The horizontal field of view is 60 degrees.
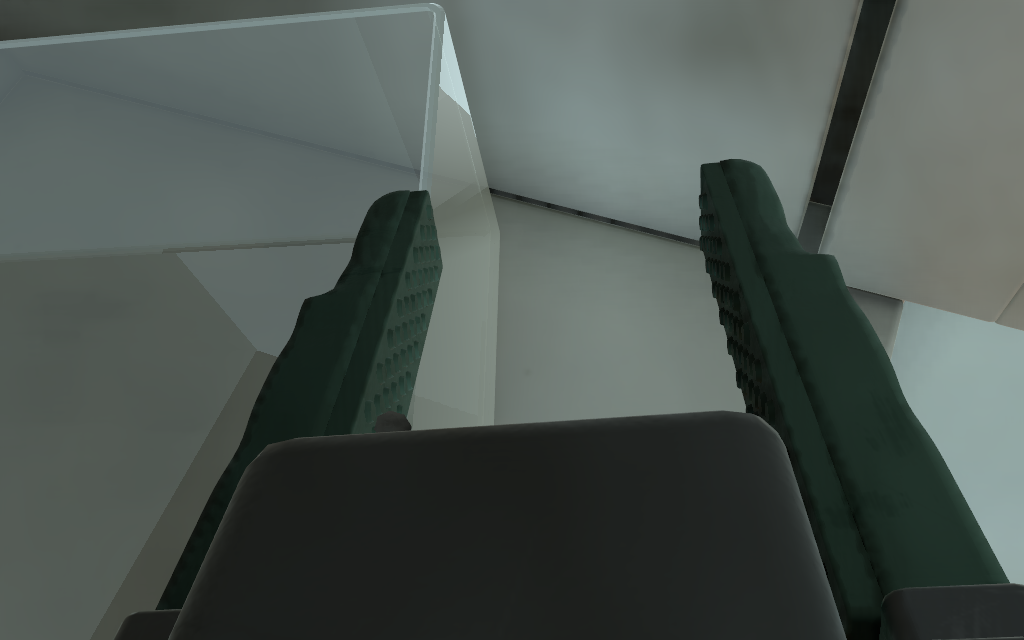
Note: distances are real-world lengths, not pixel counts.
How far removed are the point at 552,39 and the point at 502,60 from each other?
22 millimetres

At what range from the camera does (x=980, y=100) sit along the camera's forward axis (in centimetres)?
21.6

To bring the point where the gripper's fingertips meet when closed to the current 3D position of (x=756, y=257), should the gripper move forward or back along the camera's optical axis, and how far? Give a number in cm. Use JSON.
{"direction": "back", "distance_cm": 3.9}

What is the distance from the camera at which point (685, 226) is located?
0.32 metres

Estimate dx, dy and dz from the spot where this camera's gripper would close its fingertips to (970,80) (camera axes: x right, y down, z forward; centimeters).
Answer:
(9.9, -3.8, 4.5)

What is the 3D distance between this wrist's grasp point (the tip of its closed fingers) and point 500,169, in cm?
17.2

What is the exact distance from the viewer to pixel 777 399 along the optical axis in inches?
4.00

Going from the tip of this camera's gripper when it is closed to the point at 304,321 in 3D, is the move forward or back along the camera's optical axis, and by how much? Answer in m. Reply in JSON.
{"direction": "back", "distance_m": 0.039}

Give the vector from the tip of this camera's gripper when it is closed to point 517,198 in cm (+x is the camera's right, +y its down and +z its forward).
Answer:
(-0.8, -2.8, 18.1)

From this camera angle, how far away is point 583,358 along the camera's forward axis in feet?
1.01

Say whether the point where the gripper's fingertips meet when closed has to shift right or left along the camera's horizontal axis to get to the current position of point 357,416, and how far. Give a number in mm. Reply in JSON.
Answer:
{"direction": "left", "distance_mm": 29}

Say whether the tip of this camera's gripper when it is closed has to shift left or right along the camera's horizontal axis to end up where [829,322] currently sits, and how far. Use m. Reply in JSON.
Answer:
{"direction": "right", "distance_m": 0.029}

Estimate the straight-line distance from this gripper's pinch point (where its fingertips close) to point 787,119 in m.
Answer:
0.12

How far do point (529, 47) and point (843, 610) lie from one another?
223 millimetres

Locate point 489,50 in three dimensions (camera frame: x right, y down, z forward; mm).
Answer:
(-7, -84, 279)

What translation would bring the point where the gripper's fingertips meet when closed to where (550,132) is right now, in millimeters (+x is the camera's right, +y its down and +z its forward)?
(3, -44, 136)

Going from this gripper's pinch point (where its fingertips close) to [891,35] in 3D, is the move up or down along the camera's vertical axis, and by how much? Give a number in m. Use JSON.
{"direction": "up", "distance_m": 0.048}

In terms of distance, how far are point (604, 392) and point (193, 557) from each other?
0.725 ft

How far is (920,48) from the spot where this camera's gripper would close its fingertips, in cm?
10.6

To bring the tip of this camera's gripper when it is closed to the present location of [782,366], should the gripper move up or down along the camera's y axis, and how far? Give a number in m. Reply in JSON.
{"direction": "down", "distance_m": 0.025}
